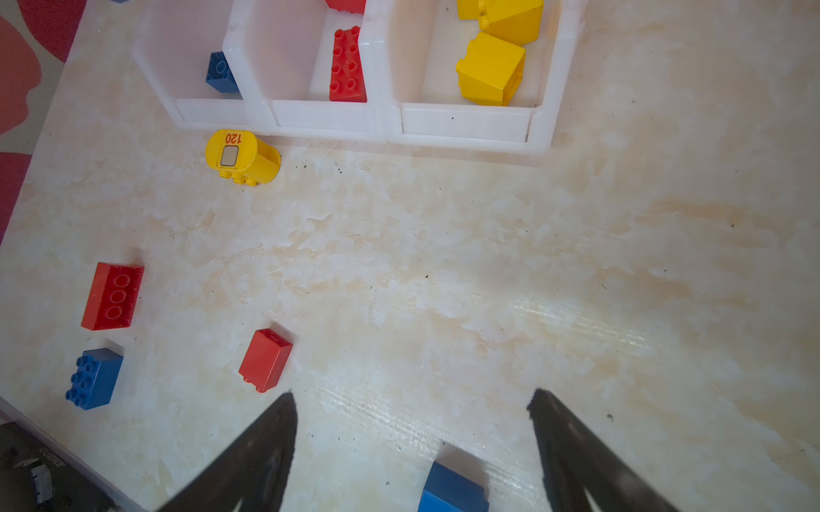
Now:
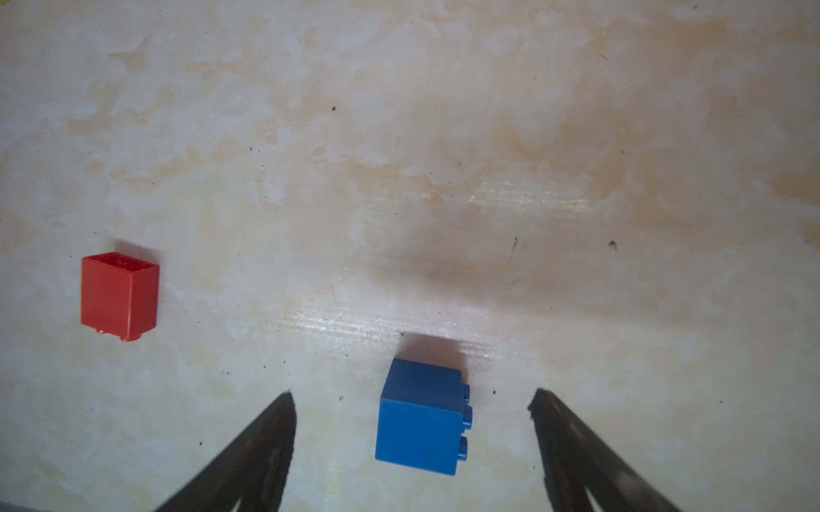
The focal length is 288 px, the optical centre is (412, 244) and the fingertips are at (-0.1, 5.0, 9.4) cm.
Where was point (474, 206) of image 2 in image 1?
[508, 361]
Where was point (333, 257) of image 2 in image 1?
[406, 370]
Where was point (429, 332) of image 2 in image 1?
[464, 447]
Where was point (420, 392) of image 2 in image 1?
[451, 496]
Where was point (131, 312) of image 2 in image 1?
[270, 373]
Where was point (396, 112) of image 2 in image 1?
[465, 288]
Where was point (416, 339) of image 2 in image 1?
[453, 450]
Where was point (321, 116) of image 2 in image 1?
[418, 278]
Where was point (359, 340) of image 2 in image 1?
[411, 438]
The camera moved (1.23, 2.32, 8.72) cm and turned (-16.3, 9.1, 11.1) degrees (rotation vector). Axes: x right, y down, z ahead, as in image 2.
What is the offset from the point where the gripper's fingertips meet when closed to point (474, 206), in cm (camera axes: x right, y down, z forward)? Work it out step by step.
Match in image 1: (508, 361)
Lens distortion: small, but non-square pixels can throw off triangulation
Depth by eye ~ 14.4 cm
Right of the camera = (x - centre x) * depth / focal length = (474 - 412) * 14.4 / 288 = 3.1 cm
Down from the camera = (y - centre y) * depth / focal length = (206 - 244) * 14.4 / 288 = -1.9 cm
From the fingertips = (right, down, depth) - fingertips = (3.1, -1.9, 14.4) - (-0.1, 5.0, 9.4) = (3.2, -6.9, 5.0) cm
If I closed now, would that point be between the fingertips? no
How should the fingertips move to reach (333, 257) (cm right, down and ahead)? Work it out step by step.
Match in image 1: (406, 370)
Lens distortion: small
Without the rotation = (406, 370) rotated by (16.3, -9.1, -11.1) degrees = (377, 285)
Parallax in x = 377 - 333 = 44 px
Pixels from centre = 377 - 412 = -35 px
Depth = (focal length * move right - pixels from centre * move ahead) / parallax = (288 * 1.23 - (-35) * 8.72) / 44 = (354.24 - (-305.2)) / 44 = 659.44 / 44 = 15.0 cm
Right of the camera = (x - centre x) * depth / focal length = (333 - 412) * 15.0 / 288 = -4.1 cm
Down from the camera = (y - centre y) * depth / focal length = (257 - 244) * 15.0 / 288 = 0.7 cm
From the fingertips = (right, down, depth) - fingertips = (-4.1, 0.7, 15.0) - (-0.1, 5.0, 9.4) = (-4.0, -4.3, 5.6) cm
If I closed now, would that point be between the fingertips? no
